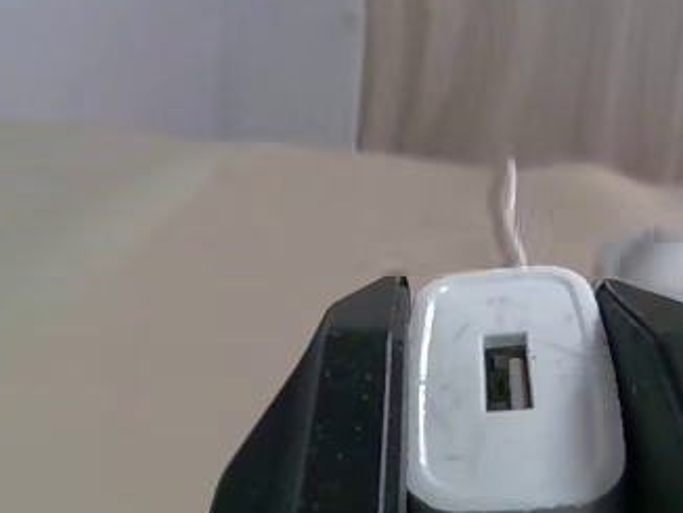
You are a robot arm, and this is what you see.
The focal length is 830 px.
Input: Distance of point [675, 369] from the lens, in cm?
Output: 7.1 cm from the camera.
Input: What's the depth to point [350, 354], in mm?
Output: It's 77 mm away.
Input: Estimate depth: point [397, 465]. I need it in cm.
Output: Approximately 6.5 cm.
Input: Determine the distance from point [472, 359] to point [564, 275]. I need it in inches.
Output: Around 0.7 in.
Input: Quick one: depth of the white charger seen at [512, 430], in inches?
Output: Somewhere near 3.0 in.
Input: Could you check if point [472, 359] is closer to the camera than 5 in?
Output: Yes.
